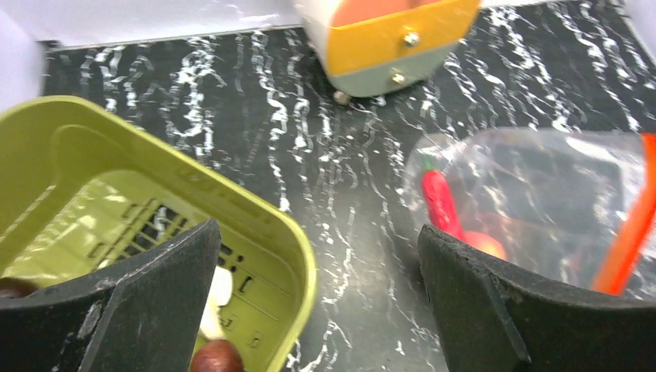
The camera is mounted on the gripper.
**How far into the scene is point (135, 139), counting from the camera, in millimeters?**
361 mm.

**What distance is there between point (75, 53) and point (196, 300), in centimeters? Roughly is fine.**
68 cm.

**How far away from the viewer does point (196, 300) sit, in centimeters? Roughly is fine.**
12 cm.

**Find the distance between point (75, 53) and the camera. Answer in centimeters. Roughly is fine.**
59 cm.

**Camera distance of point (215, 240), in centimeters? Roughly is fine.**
15 cm.

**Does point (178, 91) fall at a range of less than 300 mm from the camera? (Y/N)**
N.

